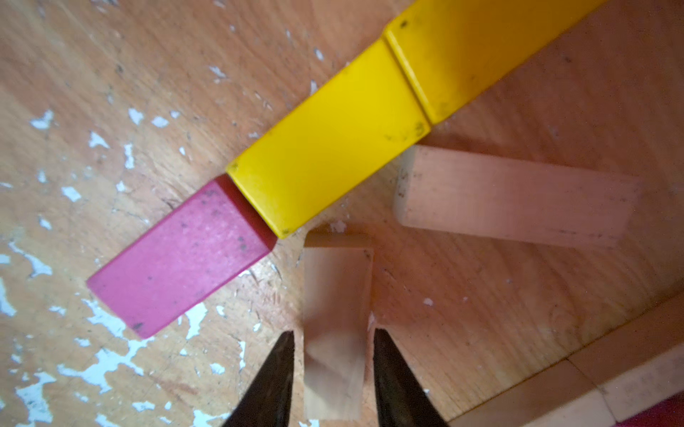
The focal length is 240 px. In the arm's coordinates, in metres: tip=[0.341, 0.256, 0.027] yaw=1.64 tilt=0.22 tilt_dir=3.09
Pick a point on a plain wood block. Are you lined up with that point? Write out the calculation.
Plain wood block: at (336, 314)
Spot straight below the gripper: (336, 345)
Offset right in the picture ≈ -0.001 m
Offset up in the picture ≈ 0.017 m
Picture right, in the arm's axes = (cos(yaw), sin(yaw)) = (cos(1.64), sin(1.64)) = (-0.069, 0.998)
Picture up, in the arm's axes = (-sin(yaw), cos(yaw)) = (-0.998, -0.069)
Move = offset right × picture right + offset up × picture up = -0.001 × (-0.069, 0.998) + 0.017 × (-0.998, -0.069) = (-0.017, -0.002) m
New position = tip + move = (0.341, 0.256) + (-0.017, -0.002) = (0.324, 0.254) m
Distance to move = √((-0.017)² + (-0.002)²) = 0.017 m
Lined up (within 0.02 m)? 0.017 < 0.02, so yes
